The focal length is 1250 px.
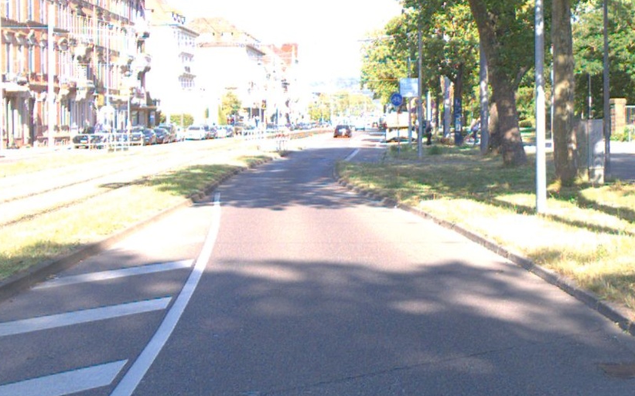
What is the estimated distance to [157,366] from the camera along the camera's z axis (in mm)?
8481

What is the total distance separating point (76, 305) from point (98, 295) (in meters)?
0.74

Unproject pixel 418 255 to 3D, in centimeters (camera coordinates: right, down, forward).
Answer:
(132, 72, 1634)

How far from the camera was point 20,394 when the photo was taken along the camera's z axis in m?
7.63

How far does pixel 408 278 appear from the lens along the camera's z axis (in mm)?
13863

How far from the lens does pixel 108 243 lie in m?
17.3

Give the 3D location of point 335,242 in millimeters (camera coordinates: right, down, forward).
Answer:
(264, 635, 18582)

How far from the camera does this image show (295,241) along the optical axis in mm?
18938

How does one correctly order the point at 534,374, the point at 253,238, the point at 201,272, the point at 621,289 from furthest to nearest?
the point at 253,238, the point at 201,272, the point at 621,289, the point at 534,374

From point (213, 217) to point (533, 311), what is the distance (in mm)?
14218

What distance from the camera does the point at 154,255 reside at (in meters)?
16.6

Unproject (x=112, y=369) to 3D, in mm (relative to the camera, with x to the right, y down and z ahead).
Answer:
(-1364, 1085, 8452)

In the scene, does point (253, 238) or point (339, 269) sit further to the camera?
point (253, 238)

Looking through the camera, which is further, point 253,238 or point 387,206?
point 387,206

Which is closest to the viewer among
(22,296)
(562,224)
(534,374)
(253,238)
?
(534,374)

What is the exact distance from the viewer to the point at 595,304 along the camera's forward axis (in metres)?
11.1

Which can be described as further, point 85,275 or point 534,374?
point 85,275

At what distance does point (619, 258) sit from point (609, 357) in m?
4.25

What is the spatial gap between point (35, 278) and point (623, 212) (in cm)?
1005

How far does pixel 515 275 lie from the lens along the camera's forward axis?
1393 centimetres

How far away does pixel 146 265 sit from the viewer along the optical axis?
15.4 meters

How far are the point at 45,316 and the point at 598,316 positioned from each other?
4770 millimetres

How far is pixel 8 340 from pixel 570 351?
421 centimetres
